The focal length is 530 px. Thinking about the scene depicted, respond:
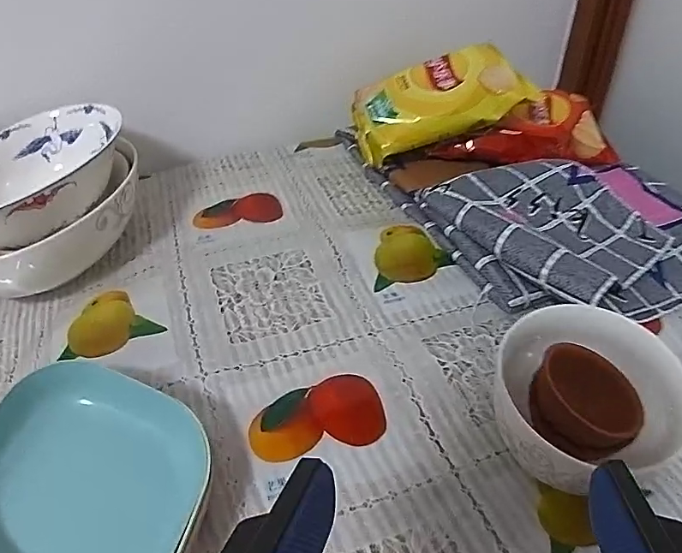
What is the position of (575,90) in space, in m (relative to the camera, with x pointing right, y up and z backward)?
(0.319, 0.276, -0.668)

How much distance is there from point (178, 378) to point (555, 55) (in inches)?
25.23

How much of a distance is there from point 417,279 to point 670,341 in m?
0.209

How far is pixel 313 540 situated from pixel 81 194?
1.172 ft

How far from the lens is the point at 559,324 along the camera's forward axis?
30.1 centimetres

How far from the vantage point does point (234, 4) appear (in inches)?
18.92

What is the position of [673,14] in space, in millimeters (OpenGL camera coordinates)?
(391, 351, -509)

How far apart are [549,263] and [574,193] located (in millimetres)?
136

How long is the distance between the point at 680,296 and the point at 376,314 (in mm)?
254

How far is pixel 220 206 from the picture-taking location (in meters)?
0.483

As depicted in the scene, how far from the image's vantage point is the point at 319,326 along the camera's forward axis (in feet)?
1.207

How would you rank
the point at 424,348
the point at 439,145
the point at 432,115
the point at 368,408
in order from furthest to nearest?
the point at 439,145
the point at 432,115
the point at 424,348
the point at 368,408

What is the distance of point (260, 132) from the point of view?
0.578 m

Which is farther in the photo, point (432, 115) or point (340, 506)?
point (432, 115)

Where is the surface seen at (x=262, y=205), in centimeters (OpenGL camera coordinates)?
(-7.4, 6.5, -48.4)

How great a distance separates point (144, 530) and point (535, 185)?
1.303 feet

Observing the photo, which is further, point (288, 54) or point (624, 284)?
point (288, 54)

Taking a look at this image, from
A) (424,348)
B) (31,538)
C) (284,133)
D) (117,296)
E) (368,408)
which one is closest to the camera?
(31,538)

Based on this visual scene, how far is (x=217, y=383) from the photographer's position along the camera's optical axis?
1.078 ft

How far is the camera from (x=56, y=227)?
365 mm

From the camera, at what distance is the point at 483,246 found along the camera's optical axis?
1.251 ft

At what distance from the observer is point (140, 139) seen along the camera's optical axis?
1.724 ft

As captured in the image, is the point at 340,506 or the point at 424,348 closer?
the point at 340,506
